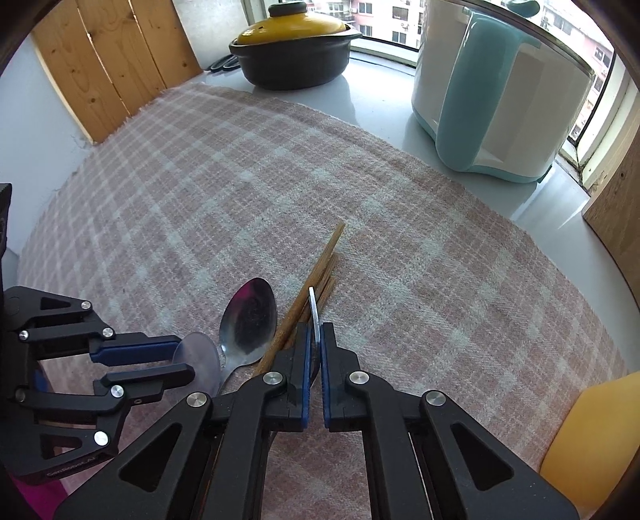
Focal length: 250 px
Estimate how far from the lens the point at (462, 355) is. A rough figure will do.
About 12 cm
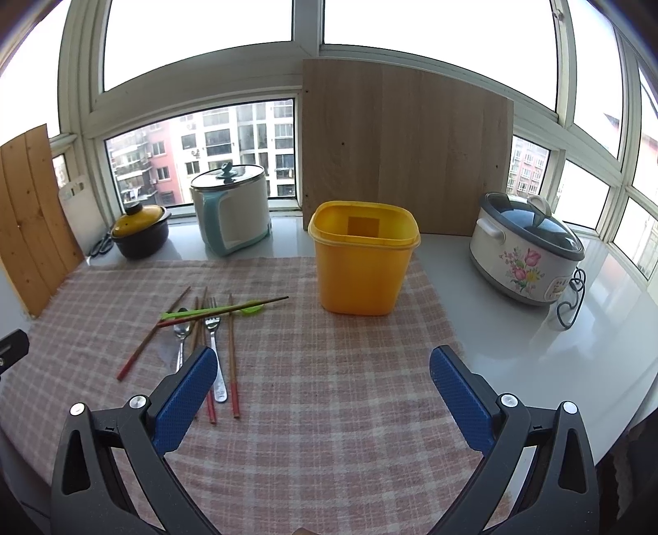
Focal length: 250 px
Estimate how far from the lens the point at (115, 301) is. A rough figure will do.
About 38 cm
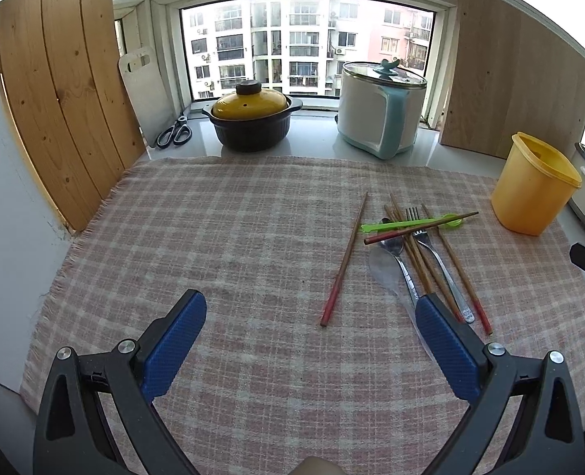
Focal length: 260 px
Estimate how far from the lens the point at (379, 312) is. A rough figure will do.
About 25 cm
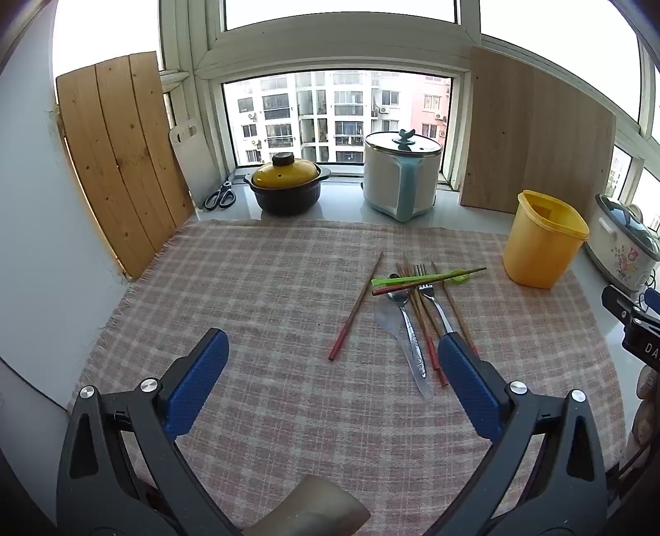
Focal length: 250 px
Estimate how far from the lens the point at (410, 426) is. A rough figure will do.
About 23 cm
